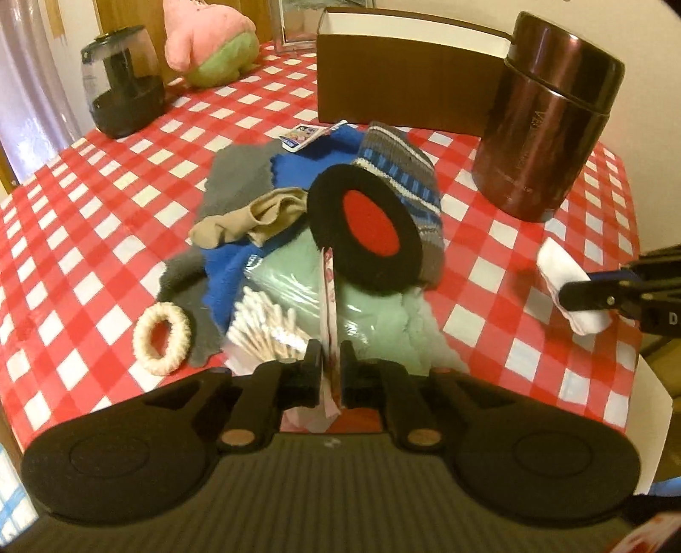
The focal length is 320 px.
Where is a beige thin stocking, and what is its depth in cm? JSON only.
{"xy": [251, 217], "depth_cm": 18.5}
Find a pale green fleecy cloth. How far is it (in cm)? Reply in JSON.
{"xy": [384, 323], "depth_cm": 19.0}
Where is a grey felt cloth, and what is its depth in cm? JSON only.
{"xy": [238, 178], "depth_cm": 29.9}
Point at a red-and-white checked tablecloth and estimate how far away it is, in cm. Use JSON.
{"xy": [86, 239], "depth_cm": 25.6}
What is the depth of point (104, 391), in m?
0.174
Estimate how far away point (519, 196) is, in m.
0.263
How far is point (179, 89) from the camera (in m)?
0.448
